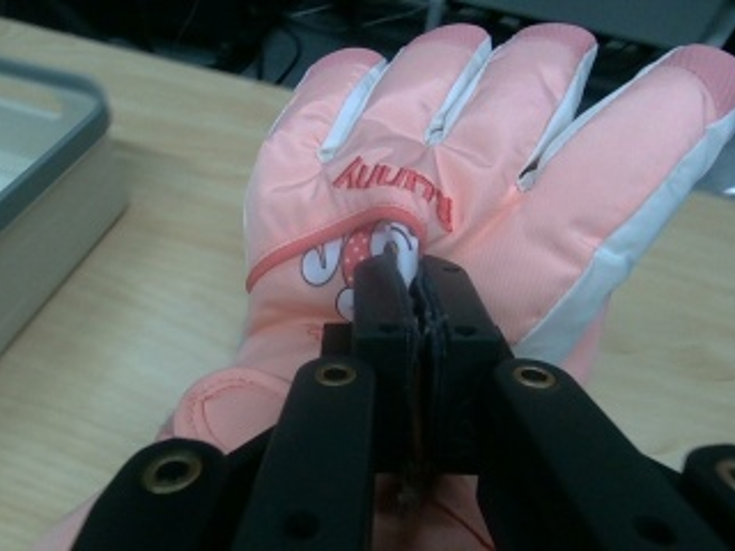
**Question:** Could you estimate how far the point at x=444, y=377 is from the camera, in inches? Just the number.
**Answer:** 3.2

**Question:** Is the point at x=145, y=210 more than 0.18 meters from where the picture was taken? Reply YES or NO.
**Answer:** YES

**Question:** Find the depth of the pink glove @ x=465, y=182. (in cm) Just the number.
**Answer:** 14.3

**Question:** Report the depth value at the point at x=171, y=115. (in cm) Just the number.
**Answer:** 44.2

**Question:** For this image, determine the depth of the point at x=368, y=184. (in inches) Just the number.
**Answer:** 5.7

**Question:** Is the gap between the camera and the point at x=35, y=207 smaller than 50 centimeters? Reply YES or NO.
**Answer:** YES

